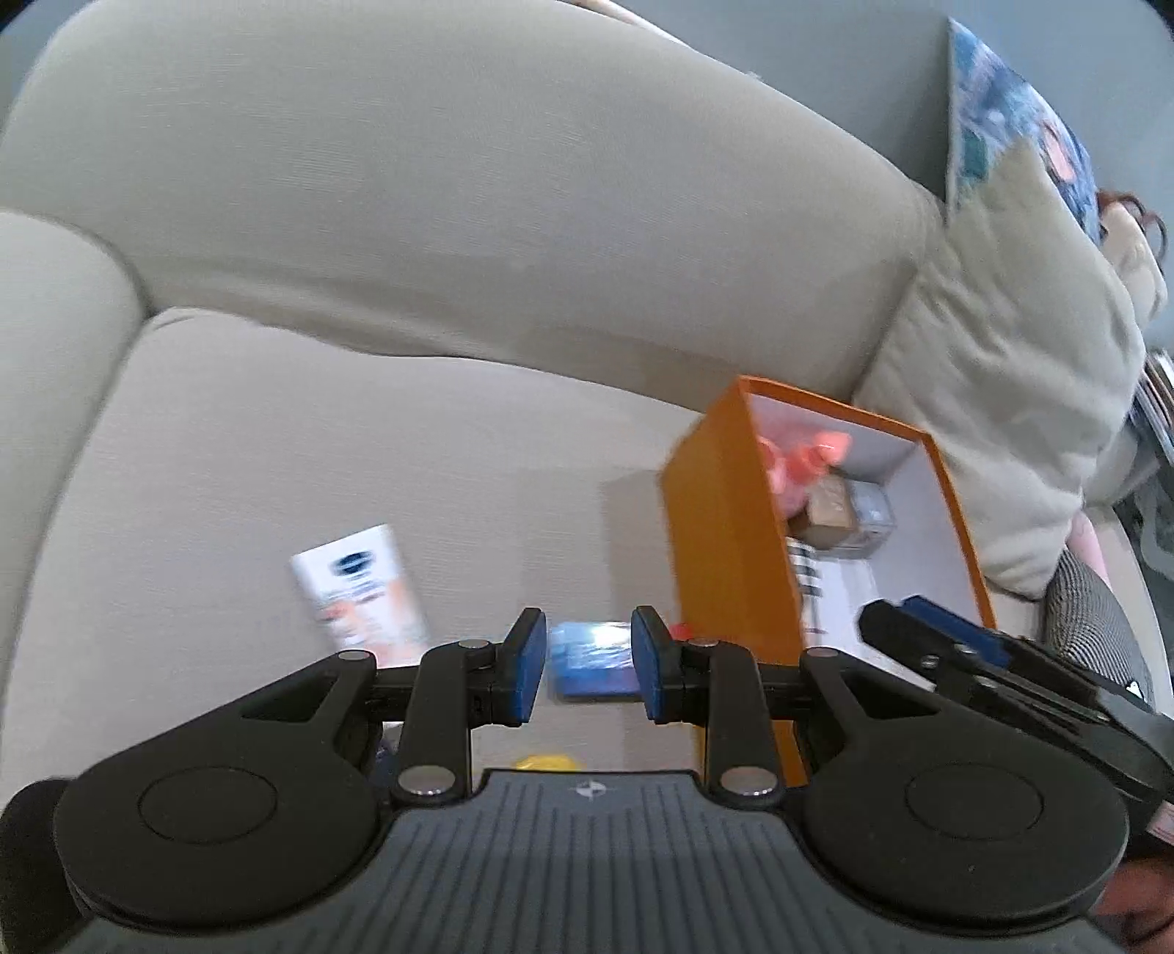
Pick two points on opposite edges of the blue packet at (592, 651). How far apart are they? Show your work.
Real size ≈ 4.8 cm
Endpoints: (592, 622), (593, 701)
Size in the image = √((593 - 592)² + (701 - 622)²) = 79 px
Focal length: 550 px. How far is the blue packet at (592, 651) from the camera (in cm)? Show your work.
Distance from the camera = focal length · real size / size in the image = 550 · 4.8 / 79 = 33.4 cm
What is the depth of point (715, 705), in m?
0.08
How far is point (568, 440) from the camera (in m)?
0.42
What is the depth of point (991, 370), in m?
0.40
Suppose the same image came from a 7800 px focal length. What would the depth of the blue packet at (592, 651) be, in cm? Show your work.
Distance from the camera = focal length · real size / size in the image = 7800 · 4.8 / 79 = 473.9 cm
